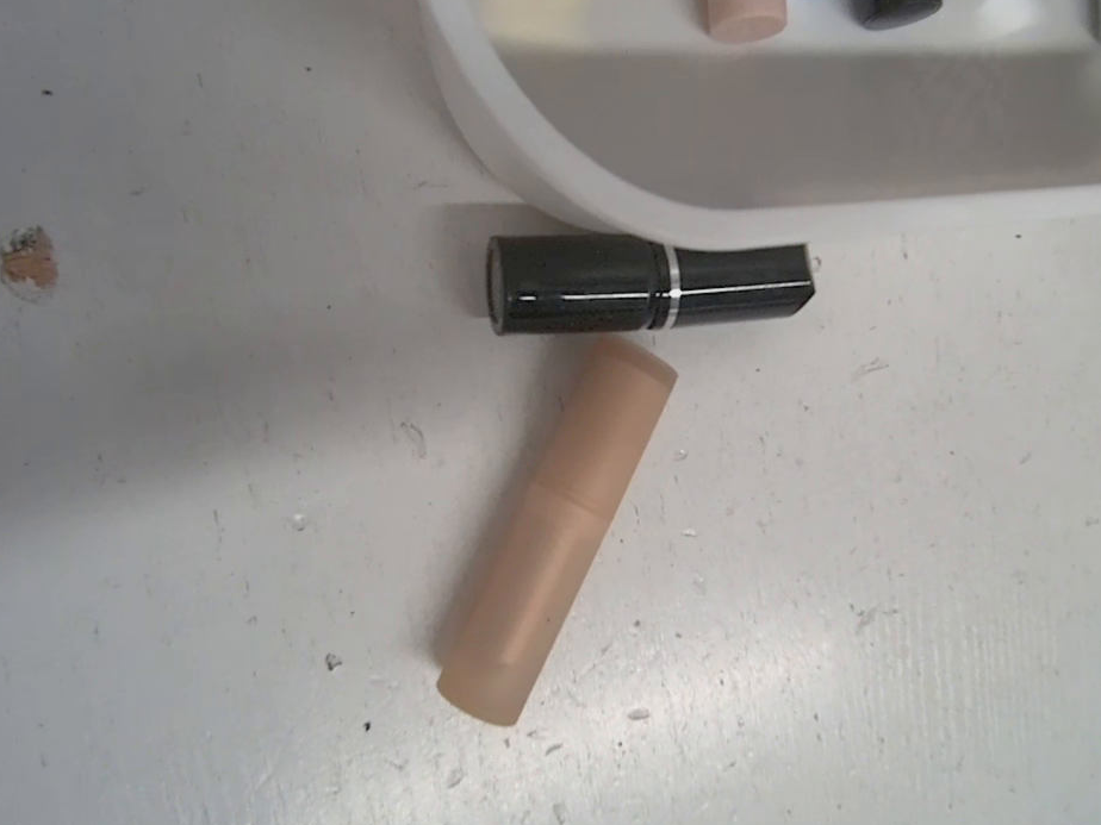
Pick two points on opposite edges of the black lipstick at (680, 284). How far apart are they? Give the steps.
Physical size ≈ 8.0 cm
Edge pixels: (485, 284), (815, 284)
Size in pixels = 815 - 485 = 330 px
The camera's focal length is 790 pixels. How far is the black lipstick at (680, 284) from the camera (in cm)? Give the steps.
Distance = focal length × physical size / size in pixels = 790 × 8.0 / 330 = 19.2 cm
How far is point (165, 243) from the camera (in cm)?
16.7
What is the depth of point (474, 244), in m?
0.190
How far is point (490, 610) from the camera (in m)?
0.185
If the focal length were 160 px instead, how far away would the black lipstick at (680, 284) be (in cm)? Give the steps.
Distance = focal length × physical size / size in pixels = 160 × 8.0 / 330 = 3.9 cm
